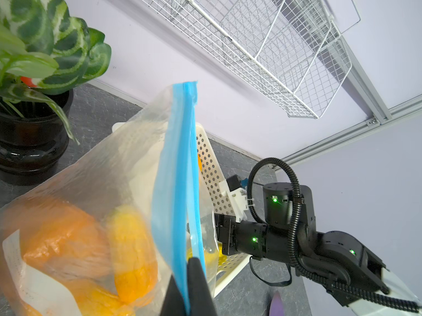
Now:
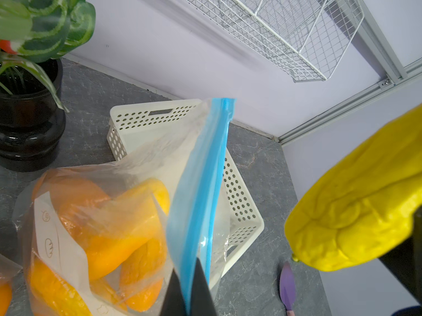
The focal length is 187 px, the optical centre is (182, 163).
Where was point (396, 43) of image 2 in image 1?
[381, 88]
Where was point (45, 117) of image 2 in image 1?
[49, 137]
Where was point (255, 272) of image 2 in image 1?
[245, 301]
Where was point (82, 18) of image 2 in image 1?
[99, 57]
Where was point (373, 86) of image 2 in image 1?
[361, 123]
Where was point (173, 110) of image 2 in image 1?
hidden
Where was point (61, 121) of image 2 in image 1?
[64, 140]
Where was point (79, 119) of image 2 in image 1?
[81, 135]
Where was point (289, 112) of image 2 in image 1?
[283, 141]
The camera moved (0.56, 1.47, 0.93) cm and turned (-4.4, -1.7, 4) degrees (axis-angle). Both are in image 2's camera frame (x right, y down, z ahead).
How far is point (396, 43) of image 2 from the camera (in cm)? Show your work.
In image 1: (381, 88)
Lens distortion: small, but non-square pixels can throw off triangulation
Estimated depth: about 49.7 cm
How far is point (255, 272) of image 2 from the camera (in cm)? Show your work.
In image 1: (245, 301)
Lens distortion: small, but non-square pixels can throw off triangulation
Estimated depth: about 48.8 cm
